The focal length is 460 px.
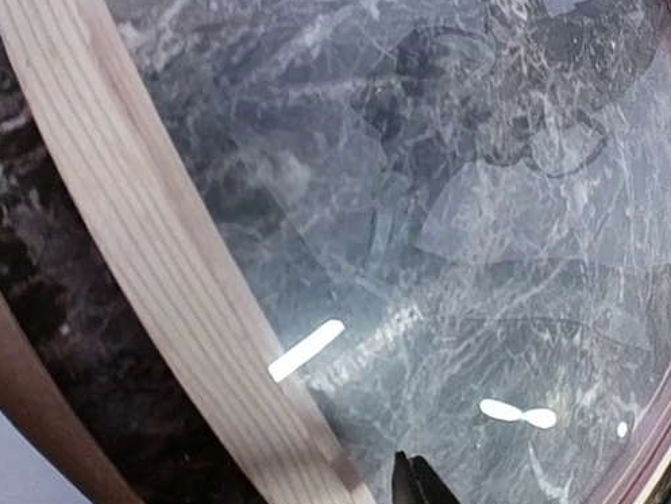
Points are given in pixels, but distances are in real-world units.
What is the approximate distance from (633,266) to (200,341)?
17.9 cm

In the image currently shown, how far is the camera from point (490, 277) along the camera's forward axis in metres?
0.128

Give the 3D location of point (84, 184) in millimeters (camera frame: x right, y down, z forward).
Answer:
(-43, -11, 71)

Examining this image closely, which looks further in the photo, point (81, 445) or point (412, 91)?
point (412, 91)

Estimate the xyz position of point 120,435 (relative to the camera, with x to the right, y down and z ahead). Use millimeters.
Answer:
(-44, 38, 84)

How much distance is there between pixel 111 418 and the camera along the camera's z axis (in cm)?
8.3

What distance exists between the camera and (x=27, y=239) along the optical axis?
0.074 meters

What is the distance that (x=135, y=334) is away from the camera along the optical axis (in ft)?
0.278

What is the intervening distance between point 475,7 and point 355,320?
99mm

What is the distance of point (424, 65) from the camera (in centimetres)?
11.4

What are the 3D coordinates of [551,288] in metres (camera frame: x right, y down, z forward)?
(0.072, 0.012, 0.143)

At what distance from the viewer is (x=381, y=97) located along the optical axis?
108 millimetres

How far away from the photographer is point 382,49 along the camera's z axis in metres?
0.108

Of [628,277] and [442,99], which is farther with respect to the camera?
[628,277]

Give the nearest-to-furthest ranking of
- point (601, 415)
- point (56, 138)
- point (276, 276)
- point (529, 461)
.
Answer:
point (56, 138) < point (276, 276) < point (529, 461) < point (601, 415)

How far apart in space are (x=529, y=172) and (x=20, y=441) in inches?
5.93

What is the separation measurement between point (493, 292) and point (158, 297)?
3.66 inches

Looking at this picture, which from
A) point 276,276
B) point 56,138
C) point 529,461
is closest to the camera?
point 56,138

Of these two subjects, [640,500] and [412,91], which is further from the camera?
[640,500]

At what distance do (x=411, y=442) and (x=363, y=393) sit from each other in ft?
0.078

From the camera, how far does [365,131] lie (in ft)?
0.350

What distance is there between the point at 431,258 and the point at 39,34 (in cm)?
10.2

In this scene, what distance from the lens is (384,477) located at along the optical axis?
11.5 cm
